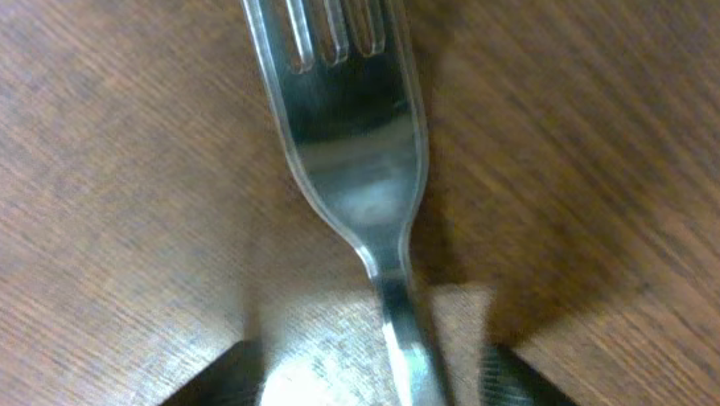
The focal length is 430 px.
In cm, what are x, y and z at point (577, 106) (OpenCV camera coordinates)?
(4.5, -2.0, 8.7)

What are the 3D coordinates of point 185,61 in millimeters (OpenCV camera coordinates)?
(-33, -27, 81)

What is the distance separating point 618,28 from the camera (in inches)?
3.29

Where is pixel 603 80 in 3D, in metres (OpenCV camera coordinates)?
(0.050, -0.025, 0.086)

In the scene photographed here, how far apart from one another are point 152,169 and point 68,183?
0.056 feet

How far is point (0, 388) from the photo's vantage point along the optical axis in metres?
0.097

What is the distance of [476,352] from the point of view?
99 millimetres

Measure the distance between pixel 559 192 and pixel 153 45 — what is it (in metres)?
0.087

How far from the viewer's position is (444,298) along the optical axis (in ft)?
0.314

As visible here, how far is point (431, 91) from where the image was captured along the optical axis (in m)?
0.085

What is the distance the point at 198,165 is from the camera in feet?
0.283

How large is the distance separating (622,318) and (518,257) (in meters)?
0.031

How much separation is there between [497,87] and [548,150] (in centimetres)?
1.7

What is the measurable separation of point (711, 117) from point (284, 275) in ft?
0.317

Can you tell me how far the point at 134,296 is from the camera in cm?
9.3

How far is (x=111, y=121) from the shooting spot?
0.083m

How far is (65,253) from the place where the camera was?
0.090m

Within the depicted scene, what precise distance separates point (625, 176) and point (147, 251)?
103 mm
